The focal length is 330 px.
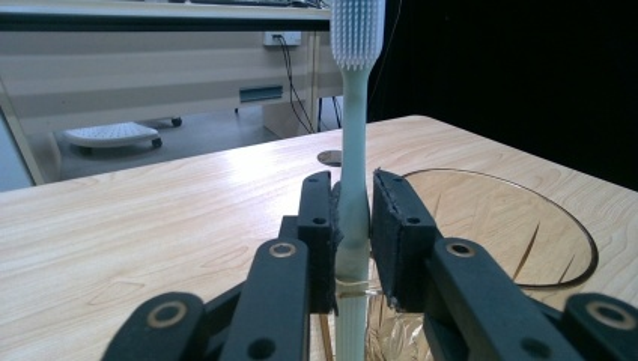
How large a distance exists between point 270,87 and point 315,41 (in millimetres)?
322

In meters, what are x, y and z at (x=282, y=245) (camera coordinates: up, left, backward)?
(-0.015, 0.008, -0.073)

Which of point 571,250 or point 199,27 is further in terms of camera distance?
point 199,27

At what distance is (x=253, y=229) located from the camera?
10.89 inches

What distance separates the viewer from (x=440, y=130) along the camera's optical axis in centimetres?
52.1

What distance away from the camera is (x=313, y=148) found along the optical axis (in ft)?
1.430

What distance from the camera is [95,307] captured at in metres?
0.201

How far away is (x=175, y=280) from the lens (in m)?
0.223

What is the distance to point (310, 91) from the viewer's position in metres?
1.734

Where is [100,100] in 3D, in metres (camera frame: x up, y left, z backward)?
(0.315, 0.854, -1.262)

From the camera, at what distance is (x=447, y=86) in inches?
54.22

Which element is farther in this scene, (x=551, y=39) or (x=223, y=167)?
(x=551, y=39)

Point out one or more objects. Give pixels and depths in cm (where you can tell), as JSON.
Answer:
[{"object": "glass cup", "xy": [528, 248]}, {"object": "toothbrush", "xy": [354, 143], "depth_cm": 8.8}]

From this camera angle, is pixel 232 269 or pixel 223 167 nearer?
pixel 232 269

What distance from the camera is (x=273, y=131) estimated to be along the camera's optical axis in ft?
7.295

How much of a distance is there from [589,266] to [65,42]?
4.955 ft

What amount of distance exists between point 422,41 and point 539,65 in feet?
1.746

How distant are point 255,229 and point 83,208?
160 millimetres
